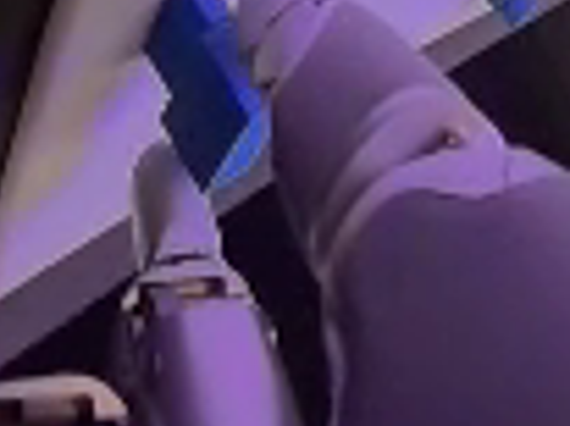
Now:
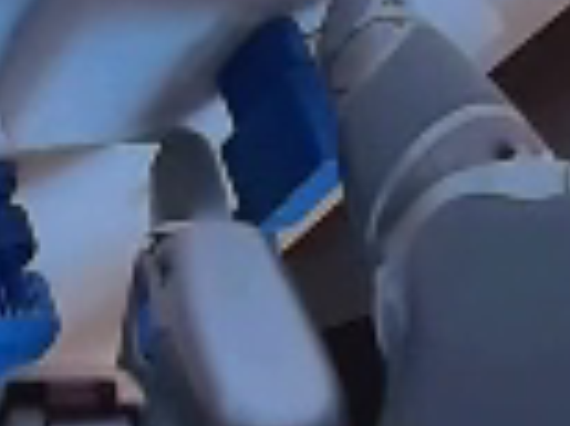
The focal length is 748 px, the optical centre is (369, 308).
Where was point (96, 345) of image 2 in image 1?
out of view
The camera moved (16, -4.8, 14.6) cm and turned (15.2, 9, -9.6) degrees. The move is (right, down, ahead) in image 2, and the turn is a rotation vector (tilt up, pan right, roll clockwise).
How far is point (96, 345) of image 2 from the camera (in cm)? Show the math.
Same point in image 1: out of view, so can't triangulate
Depth ≈ 26.1 cm
